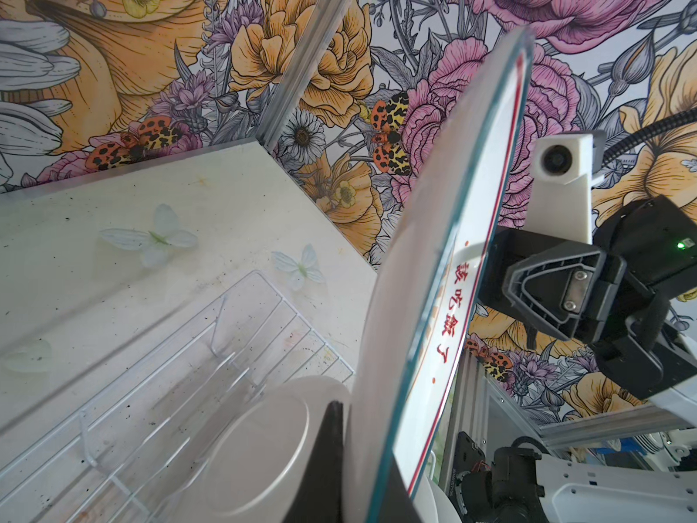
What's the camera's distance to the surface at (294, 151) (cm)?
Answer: 74.1 centimeters.
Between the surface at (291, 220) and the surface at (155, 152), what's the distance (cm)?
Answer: 26.4 centimeters.
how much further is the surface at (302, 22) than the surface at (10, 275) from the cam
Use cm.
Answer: 22.1 centimeters.
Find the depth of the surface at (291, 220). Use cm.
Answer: 62.5 centimeters.
